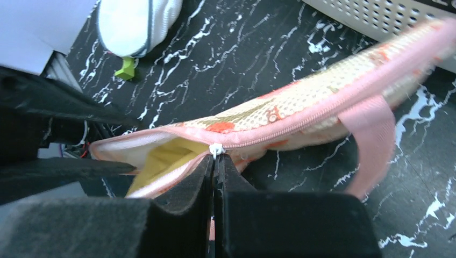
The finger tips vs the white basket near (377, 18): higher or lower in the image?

The finger tips are lower in the image.

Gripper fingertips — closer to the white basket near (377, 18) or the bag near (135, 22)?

It would be the white basket.

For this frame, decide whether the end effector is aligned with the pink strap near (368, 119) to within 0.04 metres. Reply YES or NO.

NO.

